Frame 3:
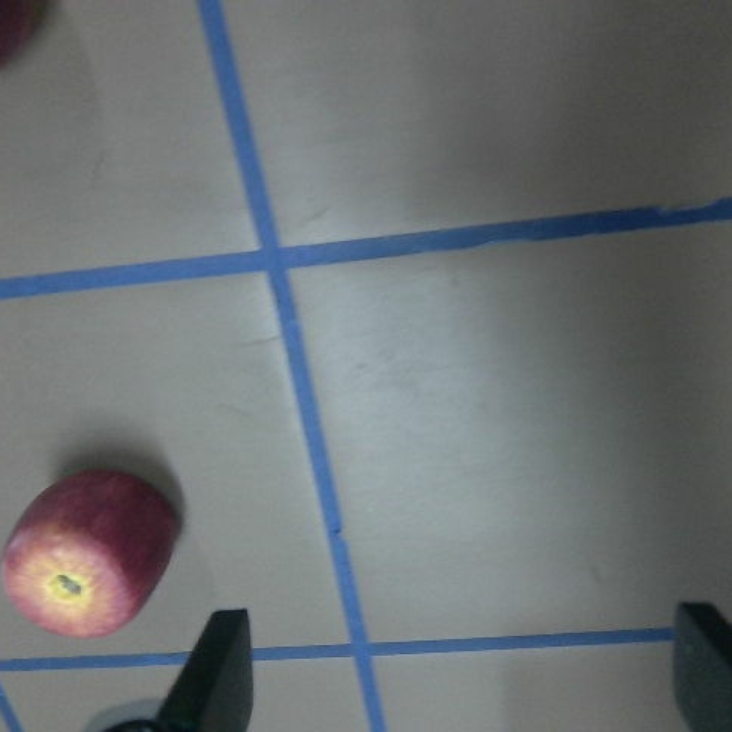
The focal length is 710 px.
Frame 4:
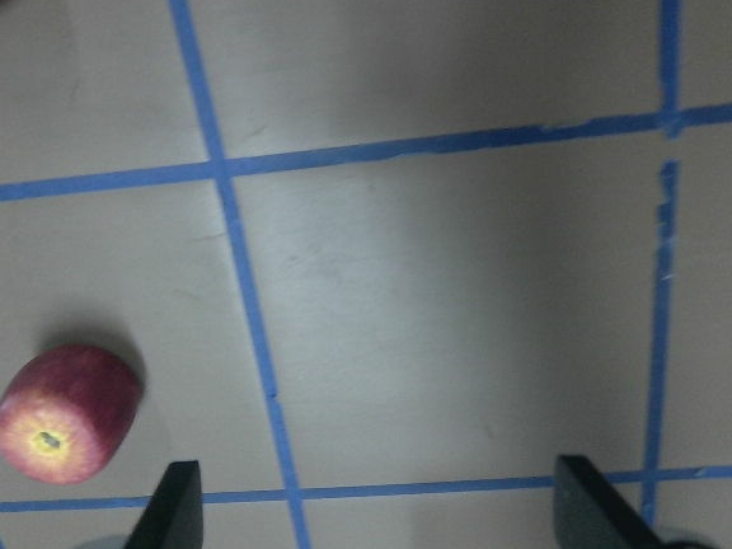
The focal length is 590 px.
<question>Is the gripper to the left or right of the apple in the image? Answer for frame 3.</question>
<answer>right</answer>
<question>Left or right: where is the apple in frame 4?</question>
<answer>left</answer>
